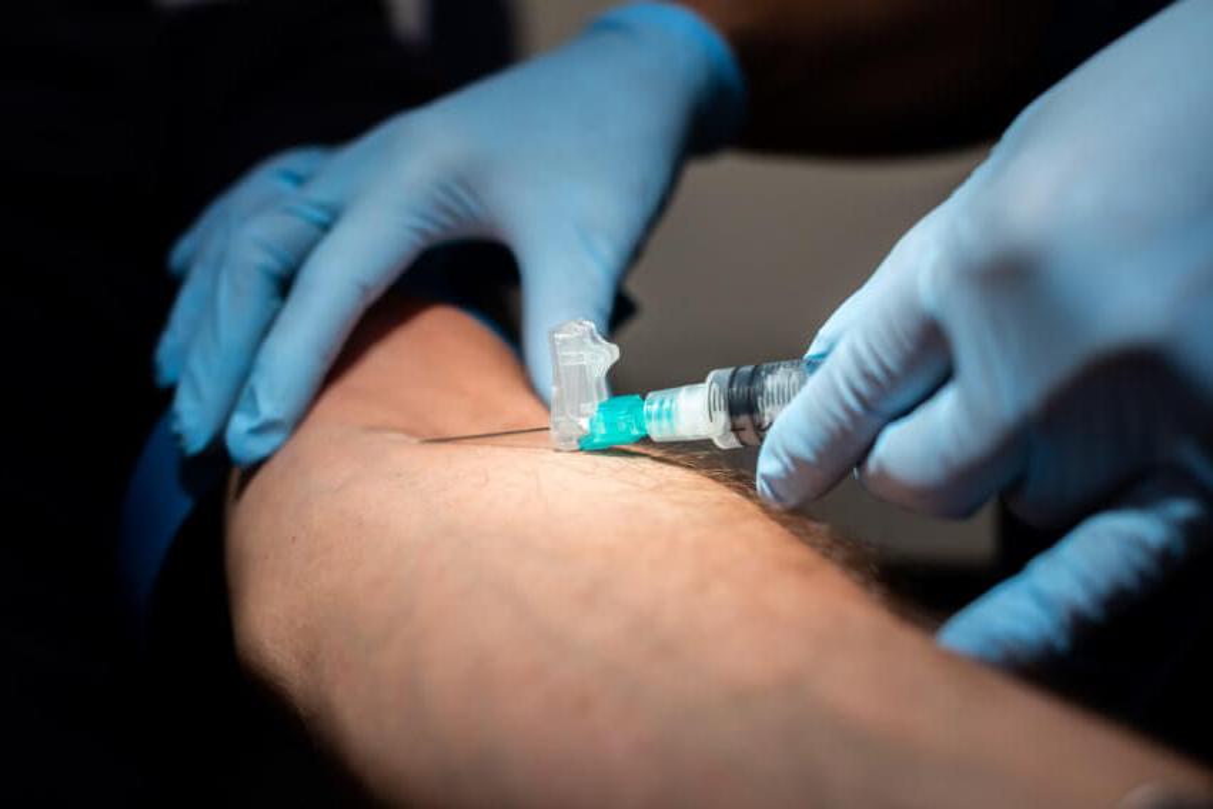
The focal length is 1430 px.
### Please identify which of the syringe at (x=662, y=410) and point (x=290, y=112) is nearest the camera.
1. the syringe at (x=662, y=410)
2. point (x=290, y=112)
1

### How much further from the lens than point (x=1106, y=264) is the syringe barrel at (x=725, y=404)? A rough figure will do.
2 inches

### how far away is the needle at (x=485, y=435) from the camera in this shot
1. 13 inches
2. 7 inches
3. 23 inches
1

